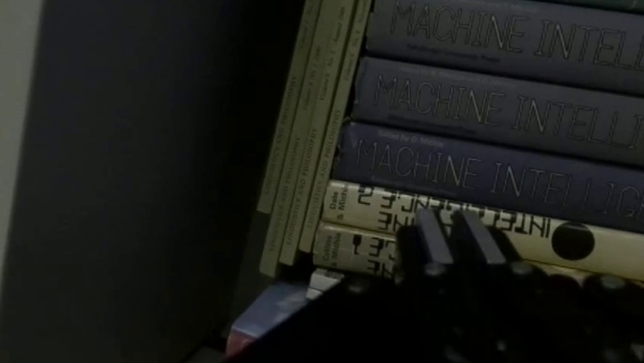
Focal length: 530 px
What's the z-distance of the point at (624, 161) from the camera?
Approx. 29.0 cm.
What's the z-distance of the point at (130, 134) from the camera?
Approx. 29.4 cm.
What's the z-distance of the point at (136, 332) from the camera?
Approx. 37.0 cm.
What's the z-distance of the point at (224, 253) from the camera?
Approx. 47.6 cm.
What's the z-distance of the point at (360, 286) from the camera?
Approx. 12.2 cm.
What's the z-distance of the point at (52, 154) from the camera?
Approx. 24.5 cm.
